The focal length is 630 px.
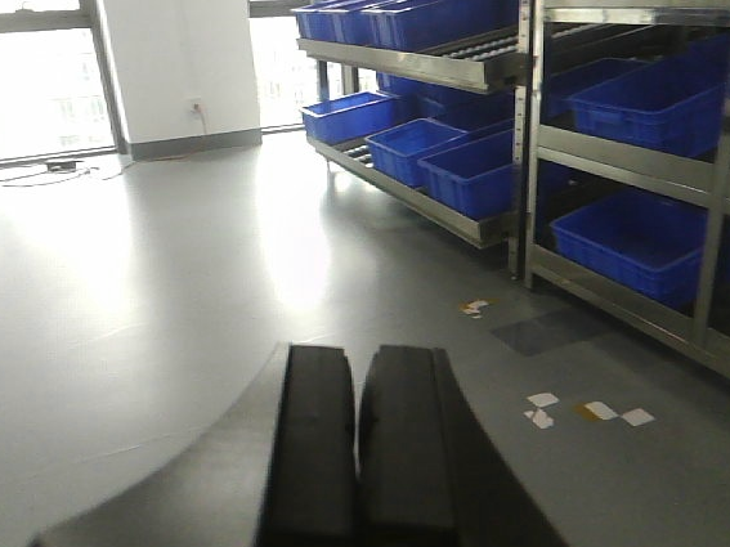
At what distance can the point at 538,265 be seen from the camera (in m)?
2.059

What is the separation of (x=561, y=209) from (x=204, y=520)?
213.1 cm

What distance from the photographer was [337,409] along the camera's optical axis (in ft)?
0.327

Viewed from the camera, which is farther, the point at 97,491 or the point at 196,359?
the point at 196,359

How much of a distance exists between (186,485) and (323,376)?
0.114 ft

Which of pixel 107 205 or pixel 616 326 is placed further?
pixel 107 205

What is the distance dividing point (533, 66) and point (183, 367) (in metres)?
1.345

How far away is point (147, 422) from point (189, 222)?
60.82 inches

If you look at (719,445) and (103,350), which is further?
(103,350)

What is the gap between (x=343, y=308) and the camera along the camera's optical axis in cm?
212.2

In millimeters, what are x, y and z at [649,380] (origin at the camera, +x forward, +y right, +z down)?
(1689, 728, 273)

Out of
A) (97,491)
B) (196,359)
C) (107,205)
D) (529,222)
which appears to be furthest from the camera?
(107,205)

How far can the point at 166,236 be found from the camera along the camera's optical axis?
283.9 centimetres

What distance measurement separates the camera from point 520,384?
5.573ft

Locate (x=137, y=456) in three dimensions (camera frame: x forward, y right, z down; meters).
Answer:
(1.499, -0.532, 0.427)

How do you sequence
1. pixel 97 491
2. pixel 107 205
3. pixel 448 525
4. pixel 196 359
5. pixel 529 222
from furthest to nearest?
pixel 107 205
pixel 529 222
pixel 196 359
pixel 97 491
pixel 448 525

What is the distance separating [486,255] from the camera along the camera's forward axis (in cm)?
245.6

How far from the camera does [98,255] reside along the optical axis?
266.2 cm

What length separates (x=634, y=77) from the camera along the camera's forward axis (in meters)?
1.758

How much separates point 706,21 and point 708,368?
87.2 centimetres

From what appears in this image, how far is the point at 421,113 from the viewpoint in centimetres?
318.6

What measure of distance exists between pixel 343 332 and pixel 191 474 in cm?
190.3

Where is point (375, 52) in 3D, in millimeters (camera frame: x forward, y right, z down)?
(2543, 42, -891)
